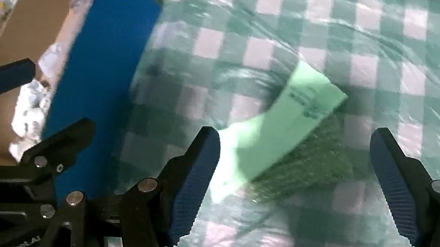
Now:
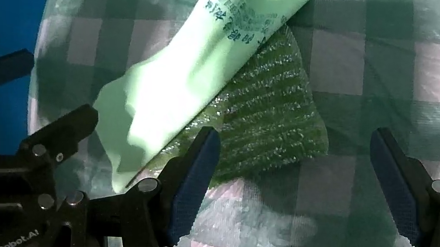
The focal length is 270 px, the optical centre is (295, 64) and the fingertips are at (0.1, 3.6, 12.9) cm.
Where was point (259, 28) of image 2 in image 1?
[321, 112]
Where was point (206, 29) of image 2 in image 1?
[291, 109]
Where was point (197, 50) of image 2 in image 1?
[286, 121]
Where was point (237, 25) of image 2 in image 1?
[309, 109]
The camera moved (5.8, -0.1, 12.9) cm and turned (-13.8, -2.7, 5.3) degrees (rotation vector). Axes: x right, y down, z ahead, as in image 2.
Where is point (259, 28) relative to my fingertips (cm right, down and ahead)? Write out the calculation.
Match in image 1: (321, 112)
Lens distortion: small
Without the rotation = (321, 112) rotated by (13.8, 2.7, -5.3) degrees = (335, 43)
Parallax in x = 335 − 259 = 76 px
Pixels from centre = 335 − 295 = 40 px
Depth = (focal length × move right − pixels from centre × move ahead) ÷ parallax = (270 × 5.8 − 40 × 12.9) ÷ 76 = (1566 − 516) ÷ 76 = 1050 ÷ 76 = 13.8 cm
Right of the camera = (x − centre x) × depth ÷ focal length = (259 − 295) × 13.8 ÷ 270 = -1.8 cm
Down from the camera = (y − centre y) × depth ÷ focal length = (28 − 64) × 13.8 ÷ 270 = -1.8 cm
From the fingertips = (right, down, depth) − fingertips = (-1.8, -1.8, 13.8) − (0.1, 3.6, 12.9) = (-1.9, -5.4, 0.9) cm
If I closed now, would that point be between the fingertips? no
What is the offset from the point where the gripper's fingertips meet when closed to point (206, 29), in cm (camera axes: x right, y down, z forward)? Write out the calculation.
Match in image 1: (291, 109)
Lens distortion: small
Without the rotation = (291, 109) rotated by (13.8, 2.7, -5.3) degrees = (305, 43)
Parallax in x = 305 − 206 = 99 px
Pixels from centre = 305 − 295 = 10 px
Depth = (focal length × move right − pixels from centre × move ahead) ÷ parallax = (270 × 5.8 − 10 × 12.9) ÷ 99 = (1566 − 129) ÷ 99 = 1437 ÷ 99 = 14.5 cm
Right of the camera ≈ -5.0 cm
Down from the camera ≈ -2.0 cm
From the fingertips = (right, down, depth) − fingertips = (-5.0, -2.0, 14.5) − (0.1, 3.6, 12.9) = (-5.1, -5.6, 1.6) cm
If I closed now, would that point be between the fingertips? no
